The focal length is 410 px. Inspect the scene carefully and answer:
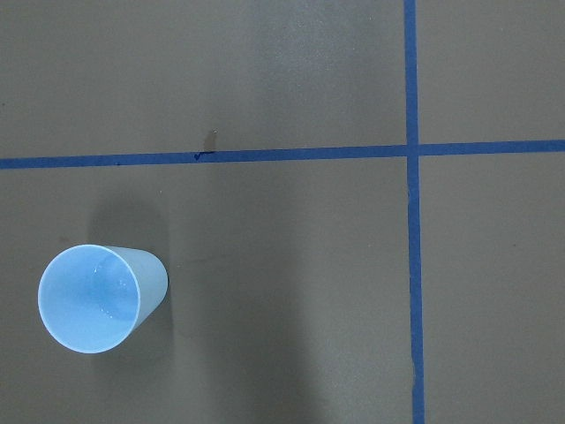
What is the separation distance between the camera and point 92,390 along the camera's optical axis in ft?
1.229

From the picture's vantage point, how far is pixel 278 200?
0.363m

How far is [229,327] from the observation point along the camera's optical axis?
1.197ft

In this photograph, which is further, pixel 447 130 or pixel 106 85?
pixel 106 85

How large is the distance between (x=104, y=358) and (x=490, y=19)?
45.7 cm

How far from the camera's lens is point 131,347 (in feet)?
1.222

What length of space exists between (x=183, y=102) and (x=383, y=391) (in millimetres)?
313

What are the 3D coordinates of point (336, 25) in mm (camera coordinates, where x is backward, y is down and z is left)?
(-361, -164, -48)

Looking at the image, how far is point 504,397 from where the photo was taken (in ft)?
1.133

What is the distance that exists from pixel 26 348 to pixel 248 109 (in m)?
0.305

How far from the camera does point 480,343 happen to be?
34.8cm

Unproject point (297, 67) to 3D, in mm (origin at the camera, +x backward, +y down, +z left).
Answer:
(-363, -127, -13)

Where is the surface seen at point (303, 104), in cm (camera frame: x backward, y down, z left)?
(-36.2, -9.4, -1.8)

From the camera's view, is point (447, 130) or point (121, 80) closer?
point (447, 130)

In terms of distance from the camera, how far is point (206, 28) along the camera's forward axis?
37.0 centimetres

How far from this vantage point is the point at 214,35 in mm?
369

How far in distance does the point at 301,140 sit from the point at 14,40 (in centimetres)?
29.1

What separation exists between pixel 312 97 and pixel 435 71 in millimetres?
108

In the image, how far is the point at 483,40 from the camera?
350 millimetres

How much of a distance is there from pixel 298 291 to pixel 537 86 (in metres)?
0.271
